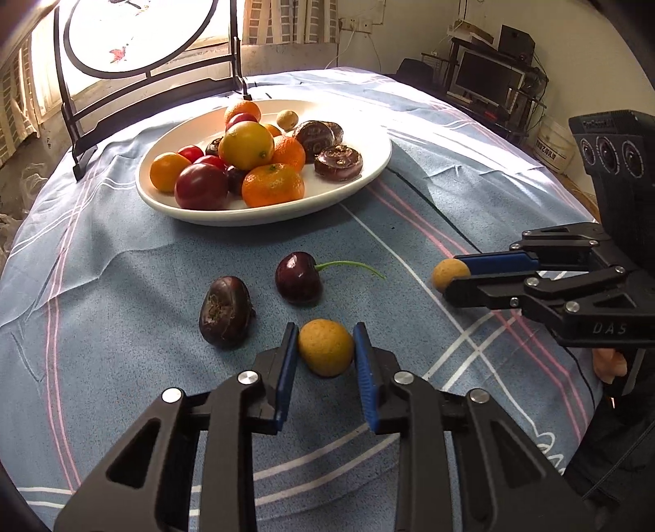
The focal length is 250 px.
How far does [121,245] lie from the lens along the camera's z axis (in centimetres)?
15.1

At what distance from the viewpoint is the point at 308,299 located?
5.32 inches

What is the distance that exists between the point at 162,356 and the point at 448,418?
0.14m

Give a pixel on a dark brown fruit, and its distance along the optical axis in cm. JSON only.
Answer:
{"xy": [224, 310], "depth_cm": 11.7}

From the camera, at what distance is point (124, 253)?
0.475 ft

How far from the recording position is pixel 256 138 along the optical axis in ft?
0.51

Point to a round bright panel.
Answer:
(136, 34)

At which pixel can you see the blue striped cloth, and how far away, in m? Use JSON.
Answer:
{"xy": [123, 262], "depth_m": 0.142}

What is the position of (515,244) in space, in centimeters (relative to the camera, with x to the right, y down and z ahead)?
(12.5, -1.6, 13.0)

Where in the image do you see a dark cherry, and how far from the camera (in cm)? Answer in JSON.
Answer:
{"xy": [298, 278], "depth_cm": 13.3}

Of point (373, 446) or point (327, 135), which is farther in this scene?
point (327, 135)

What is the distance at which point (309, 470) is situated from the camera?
0.09 m

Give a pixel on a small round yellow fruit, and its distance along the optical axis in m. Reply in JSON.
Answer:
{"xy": [325, 350], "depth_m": 0.105}

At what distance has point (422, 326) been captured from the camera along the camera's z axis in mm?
139

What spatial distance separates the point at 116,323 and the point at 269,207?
0.13 m

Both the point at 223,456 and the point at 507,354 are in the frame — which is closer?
the point at 223,456

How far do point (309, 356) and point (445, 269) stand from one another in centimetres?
9.0

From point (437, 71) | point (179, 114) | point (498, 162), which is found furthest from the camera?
point (437, 71)

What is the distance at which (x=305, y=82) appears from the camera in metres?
0.51

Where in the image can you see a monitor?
(487, 77)

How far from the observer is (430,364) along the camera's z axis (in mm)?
125

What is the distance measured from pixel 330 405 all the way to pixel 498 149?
1.541ft

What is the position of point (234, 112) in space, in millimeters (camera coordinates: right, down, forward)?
(-104, -181, 238)
